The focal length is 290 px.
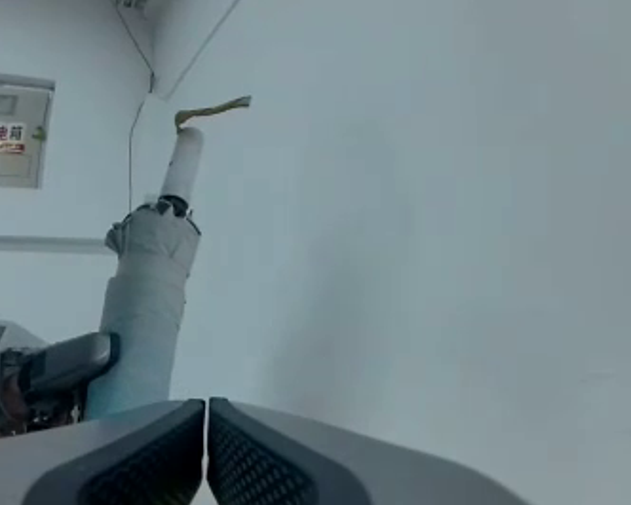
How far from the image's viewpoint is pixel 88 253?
85.4 centimetres

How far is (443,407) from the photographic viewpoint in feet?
1.368

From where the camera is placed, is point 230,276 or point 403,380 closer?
point 403,380

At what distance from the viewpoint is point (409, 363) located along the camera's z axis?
0.458 meters

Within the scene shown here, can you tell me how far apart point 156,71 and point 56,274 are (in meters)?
1.117

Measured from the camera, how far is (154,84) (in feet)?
3.817

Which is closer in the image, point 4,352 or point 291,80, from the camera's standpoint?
point 4,352

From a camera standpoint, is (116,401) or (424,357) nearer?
(116,401)

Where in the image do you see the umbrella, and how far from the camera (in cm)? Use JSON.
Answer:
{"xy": [145, 304], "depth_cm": 18.0}

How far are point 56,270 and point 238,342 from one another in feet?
2.443

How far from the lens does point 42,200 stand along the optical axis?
0.720 metres

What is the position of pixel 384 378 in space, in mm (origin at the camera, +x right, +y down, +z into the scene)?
(124, 208, 479)

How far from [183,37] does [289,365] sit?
134.7cm

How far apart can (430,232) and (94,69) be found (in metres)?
1.533

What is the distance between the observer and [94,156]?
2.959 feet

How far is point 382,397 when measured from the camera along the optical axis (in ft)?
1.562

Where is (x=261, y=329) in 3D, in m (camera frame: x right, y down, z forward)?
(-0.122, 0.184, 0.665)

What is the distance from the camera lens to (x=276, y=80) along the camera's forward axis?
662mm
